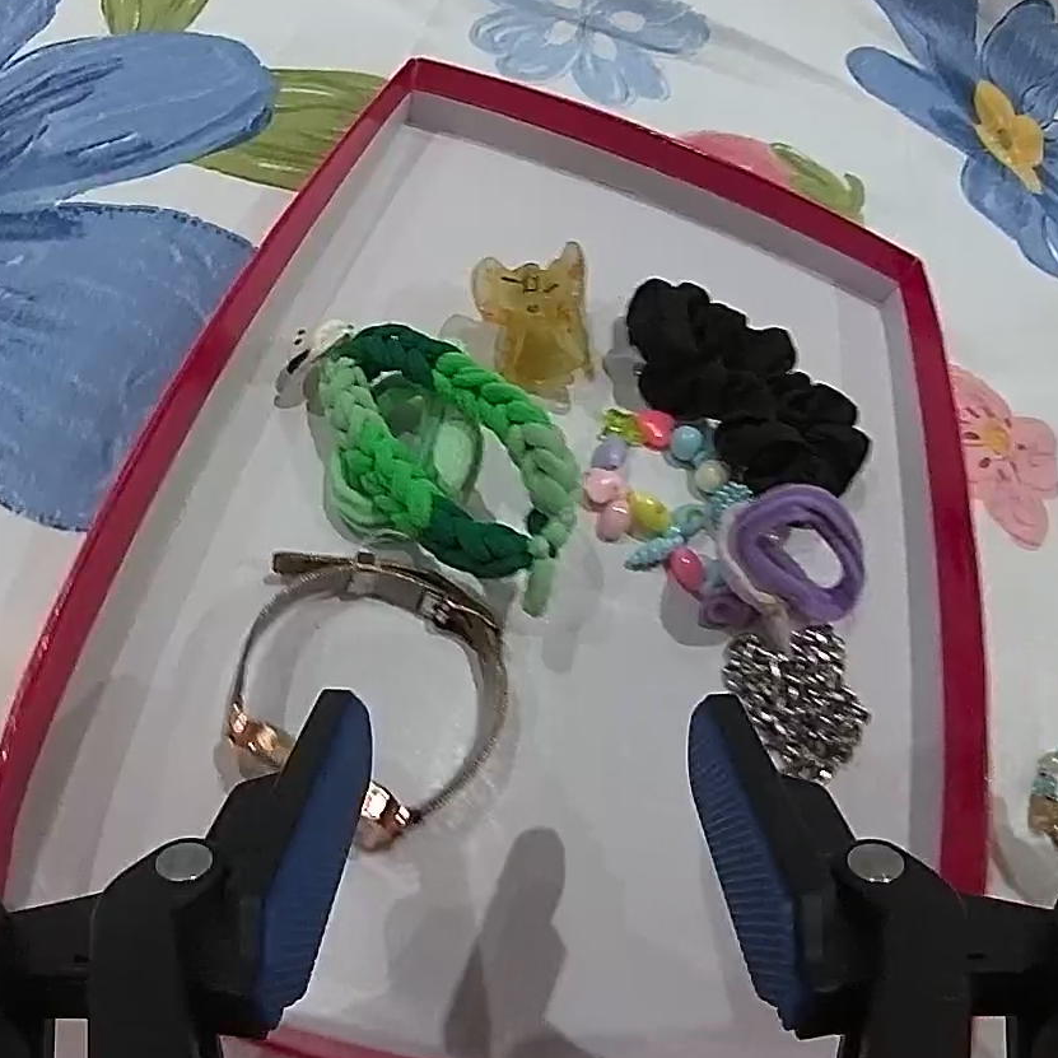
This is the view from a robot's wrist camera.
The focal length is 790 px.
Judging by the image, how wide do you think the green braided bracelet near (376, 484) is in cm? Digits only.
4.3
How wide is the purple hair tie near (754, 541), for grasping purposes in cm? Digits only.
2.9
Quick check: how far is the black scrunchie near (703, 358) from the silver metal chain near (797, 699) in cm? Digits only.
9.8
